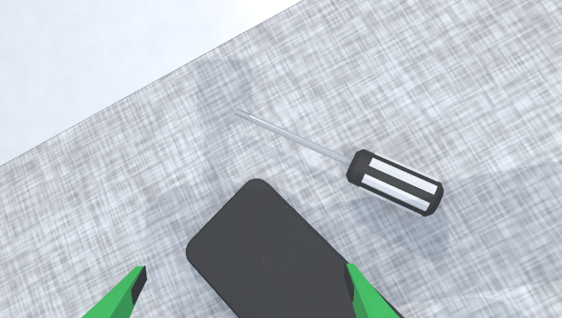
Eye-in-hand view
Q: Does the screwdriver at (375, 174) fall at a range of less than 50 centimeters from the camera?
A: Yes
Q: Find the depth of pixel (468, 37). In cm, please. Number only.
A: 26.4
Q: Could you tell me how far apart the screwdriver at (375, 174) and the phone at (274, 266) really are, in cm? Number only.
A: 8.1
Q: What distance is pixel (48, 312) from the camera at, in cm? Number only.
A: 27.0
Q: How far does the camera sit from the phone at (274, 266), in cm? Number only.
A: 24.7
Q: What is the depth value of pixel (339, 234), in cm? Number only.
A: 25.3
